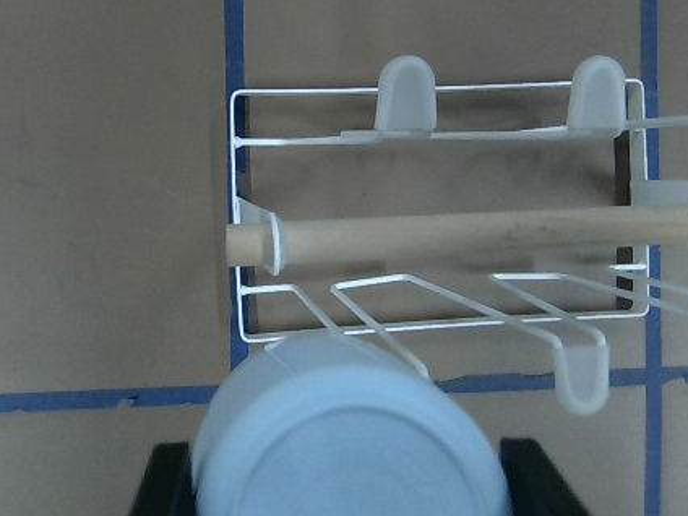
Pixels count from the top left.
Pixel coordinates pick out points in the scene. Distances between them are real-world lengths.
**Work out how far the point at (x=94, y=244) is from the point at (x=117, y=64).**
Approximately 95 millimeters.

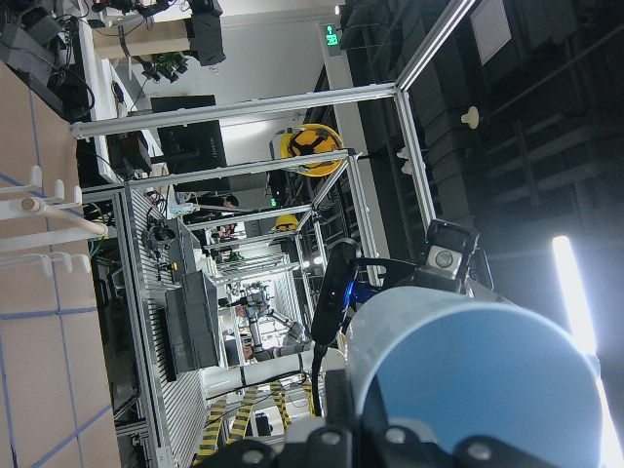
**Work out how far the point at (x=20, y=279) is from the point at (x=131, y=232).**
Approximately 974 millimeters.

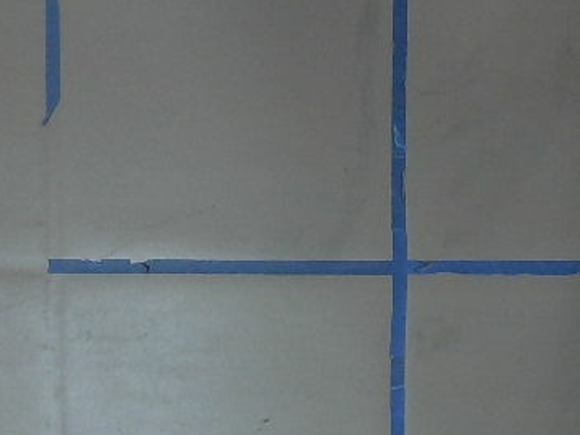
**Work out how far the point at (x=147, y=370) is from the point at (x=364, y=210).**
Approximately 192 millimeters.

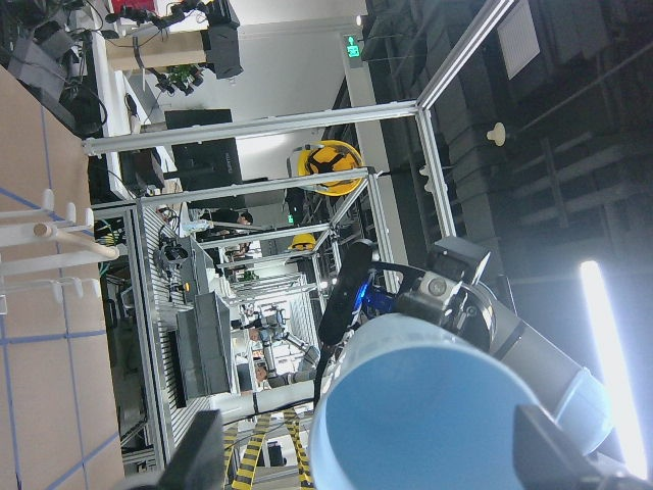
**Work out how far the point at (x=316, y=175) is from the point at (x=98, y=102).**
Approximately 824 millimeters.

